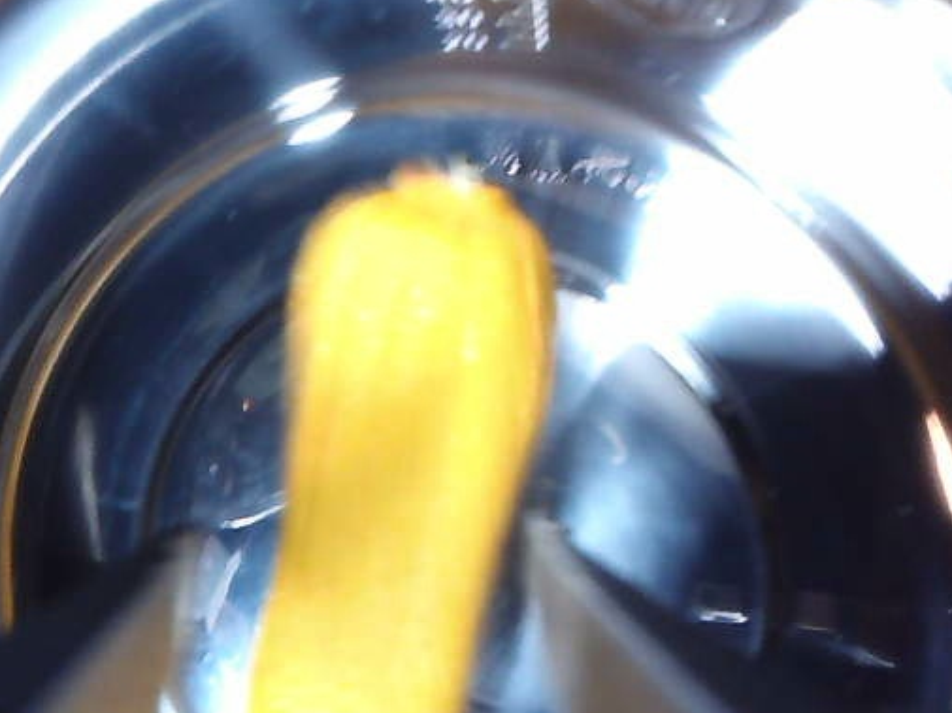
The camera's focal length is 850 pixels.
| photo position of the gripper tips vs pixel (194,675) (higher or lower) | higher |
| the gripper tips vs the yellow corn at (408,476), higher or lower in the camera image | lower |
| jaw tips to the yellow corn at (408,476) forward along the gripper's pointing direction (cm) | 0.7 |
